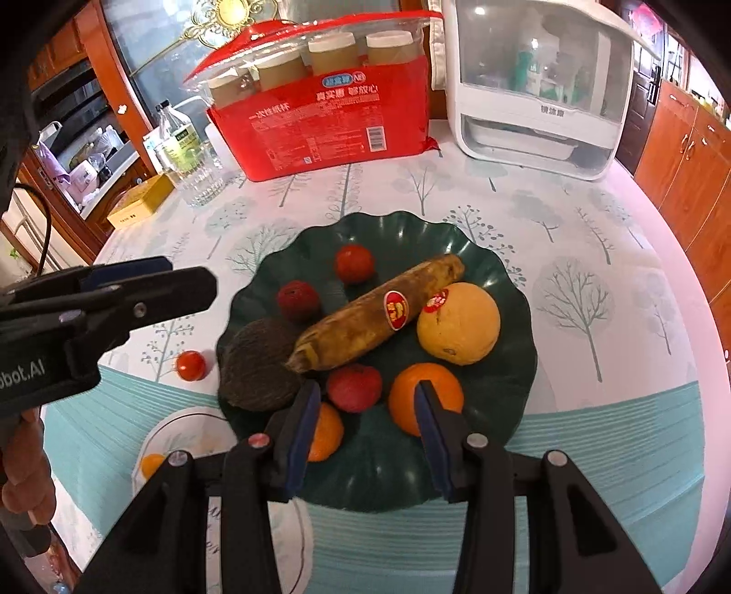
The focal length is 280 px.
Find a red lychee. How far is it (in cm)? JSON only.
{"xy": [354, 386], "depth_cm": 16.1}
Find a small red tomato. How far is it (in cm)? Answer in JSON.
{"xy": [191, 366], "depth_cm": 20.7}
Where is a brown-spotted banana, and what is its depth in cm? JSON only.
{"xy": [366, 325], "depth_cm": 16.9}
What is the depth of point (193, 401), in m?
0.210
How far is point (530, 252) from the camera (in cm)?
23.3
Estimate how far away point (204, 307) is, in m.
0.104
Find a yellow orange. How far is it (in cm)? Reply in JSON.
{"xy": [457, 325], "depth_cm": 15.9}
